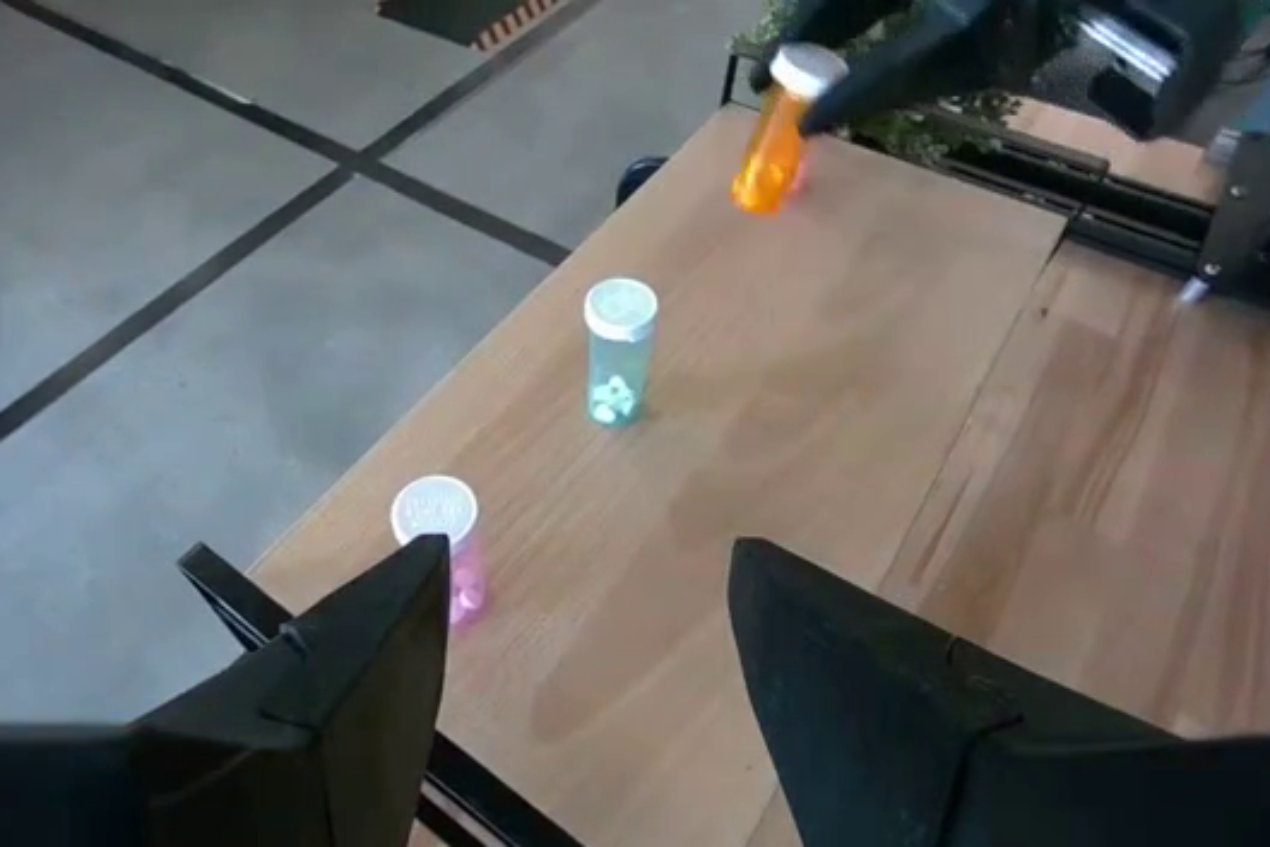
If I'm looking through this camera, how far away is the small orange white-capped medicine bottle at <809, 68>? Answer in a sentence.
It's roughly 28.5cm from the lens.
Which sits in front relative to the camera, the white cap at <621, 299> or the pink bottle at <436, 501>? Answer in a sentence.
That's the pink bottle.
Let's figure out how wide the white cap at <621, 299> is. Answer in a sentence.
I'd put it at 2.5cm.
